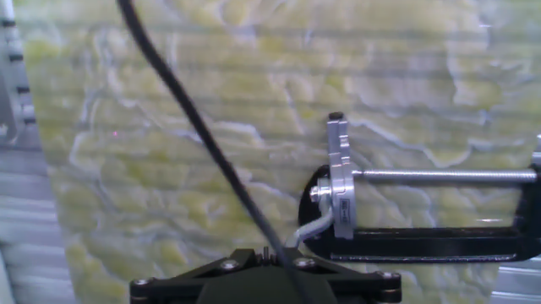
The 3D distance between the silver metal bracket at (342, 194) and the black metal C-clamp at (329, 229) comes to 10.0 cm.
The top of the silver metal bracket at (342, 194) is 7.5 cm above the table.
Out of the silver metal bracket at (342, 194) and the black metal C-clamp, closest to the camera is the silver metal bracket.
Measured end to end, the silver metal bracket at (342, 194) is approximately 13.7 cm.
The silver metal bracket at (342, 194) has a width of 2.3 cm.
